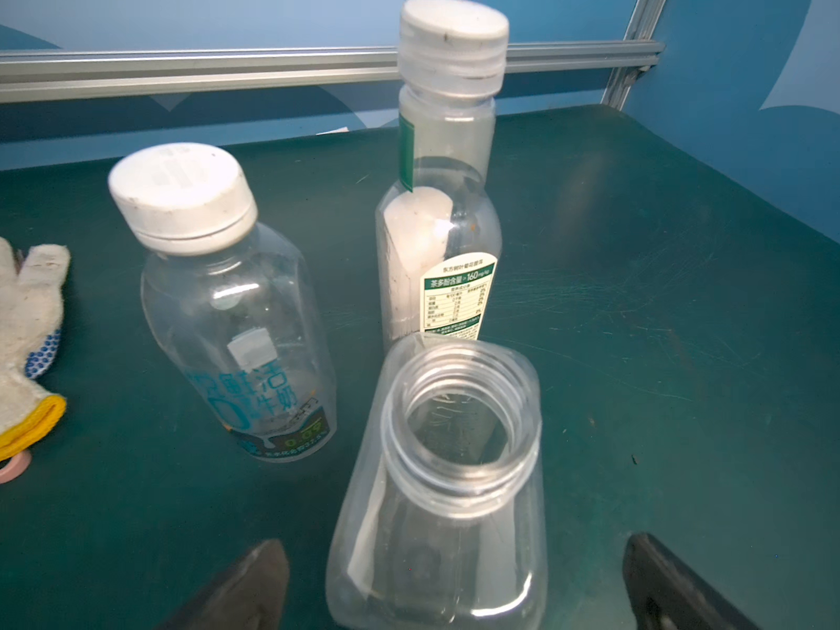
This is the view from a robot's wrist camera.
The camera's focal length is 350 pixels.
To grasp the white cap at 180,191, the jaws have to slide left.
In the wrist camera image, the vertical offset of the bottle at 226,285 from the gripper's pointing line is 1.9 inches up.
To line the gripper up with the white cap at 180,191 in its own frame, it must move 3.1 inches up.
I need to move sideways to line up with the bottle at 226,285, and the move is 3.3 inches left.
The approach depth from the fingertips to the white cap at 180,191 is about 2.3 inches.
